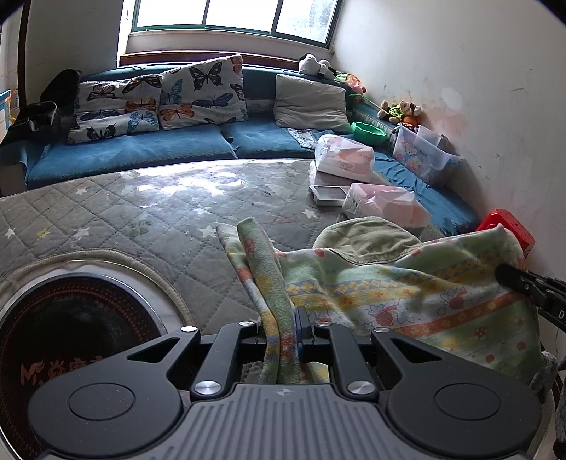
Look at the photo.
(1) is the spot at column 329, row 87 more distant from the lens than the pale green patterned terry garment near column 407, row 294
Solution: yes
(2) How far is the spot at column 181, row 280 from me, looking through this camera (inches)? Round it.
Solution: 10 in
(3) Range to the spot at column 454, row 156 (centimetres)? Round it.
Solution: 129 cm
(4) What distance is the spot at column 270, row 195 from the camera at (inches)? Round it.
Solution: 16 in
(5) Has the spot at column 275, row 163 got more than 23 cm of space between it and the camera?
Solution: yes
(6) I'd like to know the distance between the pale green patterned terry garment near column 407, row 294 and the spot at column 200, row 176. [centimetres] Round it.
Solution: 37 cm
